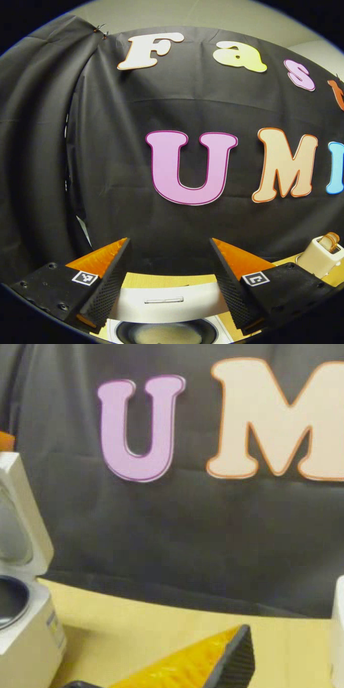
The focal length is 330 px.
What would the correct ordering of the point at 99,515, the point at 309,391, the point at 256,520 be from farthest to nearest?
the point at 99,515 > the point at 256,520 > the point at 309,391

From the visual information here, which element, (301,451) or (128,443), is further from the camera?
(128,443)

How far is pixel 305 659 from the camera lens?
0.540 meters

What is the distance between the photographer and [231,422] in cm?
74.5

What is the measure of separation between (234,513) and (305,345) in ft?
1.656

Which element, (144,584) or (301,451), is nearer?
(301,451)

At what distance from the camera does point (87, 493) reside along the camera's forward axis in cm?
95.4

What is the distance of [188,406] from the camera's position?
0.782 m

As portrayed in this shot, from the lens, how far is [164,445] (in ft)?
2.725

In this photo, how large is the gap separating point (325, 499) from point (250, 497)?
7.17 inches

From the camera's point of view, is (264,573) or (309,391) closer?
(309,391)

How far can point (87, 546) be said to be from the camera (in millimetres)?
998

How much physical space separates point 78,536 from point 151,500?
0.994 ft

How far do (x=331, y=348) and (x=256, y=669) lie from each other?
0.816m

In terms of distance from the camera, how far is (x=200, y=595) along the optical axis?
90.2cm

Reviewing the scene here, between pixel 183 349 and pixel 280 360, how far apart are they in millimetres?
263

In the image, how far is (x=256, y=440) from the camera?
2.397 ft

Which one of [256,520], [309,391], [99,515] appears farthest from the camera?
[99,515]

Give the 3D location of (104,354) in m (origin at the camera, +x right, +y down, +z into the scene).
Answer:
(-0.265, -0.506, 0.854)

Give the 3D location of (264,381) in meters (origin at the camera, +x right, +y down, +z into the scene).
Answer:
(0.192, -0.361, 0.692)

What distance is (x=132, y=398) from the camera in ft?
2.763

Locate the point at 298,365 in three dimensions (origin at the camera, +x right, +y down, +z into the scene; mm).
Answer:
(266, -408, 652)

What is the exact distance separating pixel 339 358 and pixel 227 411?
0.308 m
